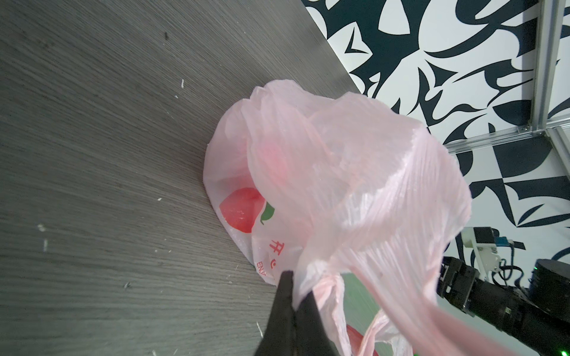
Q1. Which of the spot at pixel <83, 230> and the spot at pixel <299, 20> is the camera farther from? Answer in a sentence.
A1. Out of the spot at pixel <83, 230> and the spot at pixel <299, 20>, the one further from the camera is the spot at pixel <299, 20>.

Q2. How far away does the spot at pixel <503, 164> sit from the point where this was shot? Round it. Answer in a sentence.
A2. Along the camera's viewing axis, the spot at pixel <503, 164> is 72 cm out.

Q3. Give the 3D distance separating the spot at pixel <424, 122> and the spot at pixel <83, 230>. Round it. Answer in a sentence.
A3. The spot at pixel <83, 230> lies at a distance from the spot at pixel <424, 122> of about 94 cm.

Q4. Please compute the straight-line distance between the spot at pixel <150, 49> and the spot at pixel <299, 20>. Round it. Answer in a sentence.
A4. The distance of the spot at pixel <150, 49> from the spot at pixel <299, 20> is about 35 cm.

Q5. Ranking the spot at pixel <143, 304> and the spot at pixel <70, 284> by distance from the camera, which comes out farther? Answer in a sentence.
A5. Of the spot at pixel <143, 304> and the spot at pixel <70, 284>, the camera is farther from the spot at pixel <143, 304>.

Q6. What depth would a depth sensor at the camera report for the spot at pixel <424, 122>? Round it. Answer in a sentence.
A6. Seen from the camera, the spot at pixel <424, 122> lies at a depth of 77 cm.

